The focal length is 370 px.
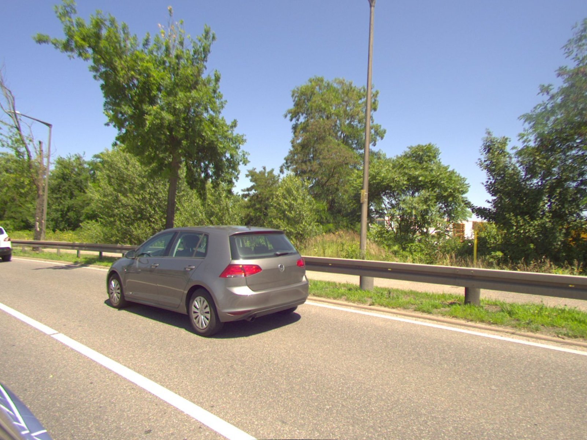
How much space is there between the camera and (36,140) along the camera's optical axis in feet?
75.0

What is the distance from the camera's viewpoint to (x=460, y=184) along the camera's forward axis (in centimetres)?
1552

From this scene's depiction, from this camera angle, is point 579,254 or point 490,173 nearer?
point 579,254

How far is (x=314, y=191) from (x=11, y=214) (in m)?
44.9

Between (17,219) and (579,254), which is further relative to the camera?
(17,219)

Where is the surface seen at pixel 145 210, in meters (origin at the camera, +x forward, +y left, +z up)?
(22.28, 8.92, 0.57)

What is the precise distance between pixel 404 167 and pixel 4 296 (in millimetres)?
14611

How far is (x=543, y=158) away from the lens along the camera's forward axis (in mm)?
8316

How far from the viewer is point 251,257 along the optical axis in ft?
14.4

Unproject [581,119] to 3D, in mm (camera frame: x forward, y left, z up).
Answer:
(8257, -6599, 2240)

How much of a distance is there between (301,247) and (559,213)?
6797mm

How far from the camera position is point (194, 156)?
11.6m

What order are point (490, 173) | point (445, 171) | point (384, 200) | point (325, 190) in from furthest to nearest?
point (325, 190)
point (384, 200)
point (445, 171)
point (490, 173)

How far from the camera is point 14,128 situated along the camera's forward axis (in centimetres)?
1946

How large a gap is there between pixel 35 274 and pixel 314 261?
11.3 m

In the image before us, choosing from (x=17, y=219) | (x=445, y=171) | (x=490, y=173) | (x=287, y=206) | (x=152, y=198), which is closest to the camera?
(x=490, y=173)

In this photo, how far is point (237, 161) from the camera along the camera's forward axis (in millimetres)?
13078

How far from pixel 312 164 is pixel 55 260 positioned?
1722 centimetres

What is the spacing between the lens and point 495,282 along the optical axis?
212 inches

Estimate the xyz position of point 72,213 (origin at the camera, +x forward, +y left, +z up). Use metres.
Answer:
(40.81, 24.33, 0.67)

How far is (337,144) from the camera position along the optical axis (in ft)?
85.5

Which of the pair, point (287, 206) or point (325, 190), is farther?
point (325, 190)

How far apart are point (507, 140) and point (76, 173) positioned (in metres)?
46.9
